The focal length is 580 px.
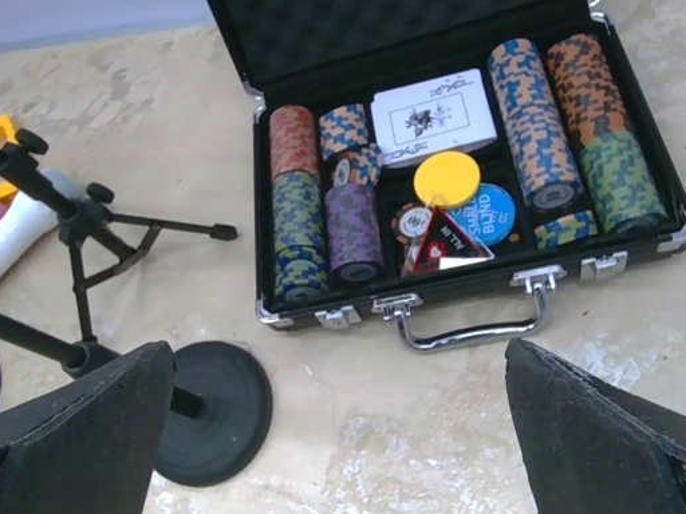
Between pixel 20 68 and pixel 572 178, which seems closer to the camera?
pixel 572 178

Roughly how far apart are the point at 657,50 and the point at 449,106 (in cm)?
17.3

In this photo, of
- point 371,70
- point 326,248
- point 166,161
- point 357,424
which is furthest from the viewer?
point 166,161

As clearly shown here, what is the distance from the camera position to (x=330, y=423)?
41.1 cm

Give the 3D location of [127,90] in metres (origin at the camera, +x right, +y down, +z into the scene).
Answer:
(-0.235, -0.182, 0.641)

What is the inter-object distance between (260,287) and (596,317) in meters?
0.238

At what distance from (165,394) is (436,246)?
30.6cm

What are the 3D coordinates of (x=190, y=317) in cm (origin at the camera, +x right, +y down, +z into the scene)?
(-12.7, 5.1, 48.4)

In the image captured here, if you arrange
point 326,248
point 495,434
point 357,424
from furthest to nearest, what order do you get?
point 326,248 > point 357,424 > point 495,434

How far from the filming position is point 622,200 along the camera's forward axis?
376 millimetres

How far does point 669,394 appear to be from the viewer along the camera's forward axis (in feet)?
1.172

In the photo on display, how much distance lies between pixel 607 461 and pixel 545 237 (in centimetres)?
31.8

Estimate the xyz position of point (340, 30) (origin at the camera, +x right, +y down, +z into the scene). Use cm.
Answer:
(-0.2, -18.9, 49.5)

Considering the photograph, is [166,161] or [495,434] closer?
[495,434]

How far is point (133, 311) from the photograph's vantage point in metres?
0.504

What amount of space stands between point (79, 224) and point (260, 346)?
16.6 centimetres

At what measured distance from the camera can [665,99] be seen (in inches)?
17.72

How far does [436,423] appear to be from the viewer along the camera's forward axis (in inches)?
15.36

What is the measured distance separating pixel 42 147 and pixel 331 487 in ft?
1.003

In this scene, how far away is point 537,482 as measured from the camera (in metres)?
0.123

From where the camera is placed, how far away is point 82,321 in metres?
0.475

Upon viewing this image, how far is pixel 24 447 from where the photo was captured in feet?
0.261

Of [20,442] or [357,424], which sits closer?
[20,442]
